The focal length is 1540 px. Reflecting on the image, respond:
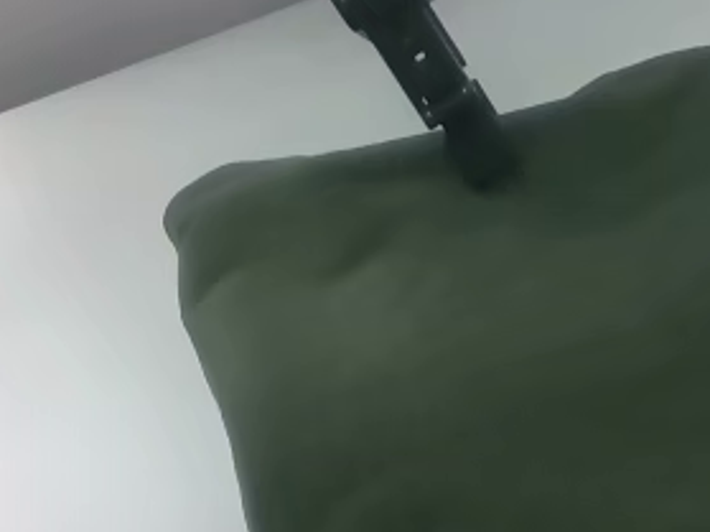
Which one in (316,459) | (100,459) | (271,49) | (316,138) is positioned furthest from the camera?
(271,49)

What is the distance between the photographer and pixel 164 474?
450 mm

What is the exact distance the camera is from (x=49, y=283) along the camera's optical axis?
1.906 feet

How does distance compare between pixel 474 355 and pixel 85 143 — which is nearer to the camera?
pixel 474 355

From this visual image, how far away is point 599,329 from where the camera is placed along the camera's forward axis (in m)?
0.417

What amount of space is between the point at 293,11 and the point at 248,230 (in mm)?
246

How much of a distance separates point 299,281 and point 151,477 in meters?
0.081

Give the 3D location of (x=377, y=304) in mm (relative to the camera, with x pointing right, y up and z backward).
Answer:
(7, -11, -466)

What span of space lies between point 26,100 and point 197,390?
35.5 centimetres

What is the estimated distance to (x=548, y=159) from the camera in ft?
1.660

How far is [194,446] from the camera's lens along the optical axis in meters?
0.458

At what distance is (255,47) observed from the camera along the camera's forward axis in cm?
72.6

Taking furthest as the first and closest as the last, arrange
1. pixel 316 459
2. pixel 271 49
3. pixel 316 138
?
pixel 271 49
pixel 316 138
pixel 316 459

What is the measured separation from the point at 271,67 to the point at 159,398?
0.249m

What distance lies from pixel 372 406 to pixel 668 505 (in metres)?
0.098

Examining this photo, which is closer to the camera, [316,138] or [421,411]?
[421,411]

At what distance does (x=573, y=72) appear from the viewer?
592 mm

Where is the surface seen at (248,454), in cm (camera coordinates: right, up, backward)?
(-2.9, -5.1, -42.1)

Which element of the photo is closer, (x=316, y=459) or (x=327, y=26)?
(x=316, y=459)

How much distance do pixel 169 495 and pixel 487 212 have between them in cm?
13.5

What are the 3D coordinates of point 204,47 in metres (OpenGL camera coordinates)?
(-0.070, 0.103, -0.746)

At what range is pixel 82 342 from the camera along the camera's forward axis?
534mm

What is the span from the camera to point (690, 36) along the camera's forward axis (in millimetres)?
585
